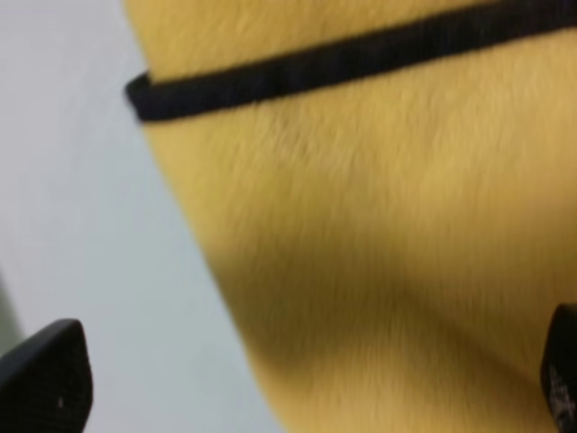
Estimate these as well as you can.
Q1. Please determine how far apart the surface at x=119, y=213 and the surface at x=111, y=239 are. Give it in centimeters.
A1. 1.0 cm.

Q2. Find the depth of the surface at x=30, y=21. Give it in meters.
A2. 0.173 m.

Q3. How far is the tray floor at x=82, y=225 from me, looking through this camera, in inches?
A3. 7.5 in.

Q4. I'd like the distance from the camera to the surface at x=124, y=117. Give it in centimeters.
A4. 17.4 cm.

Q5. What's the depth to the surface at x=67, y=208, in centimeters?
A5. 19.0 cm.

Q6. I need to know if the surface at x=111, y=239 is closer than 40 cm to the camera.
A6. Yes.

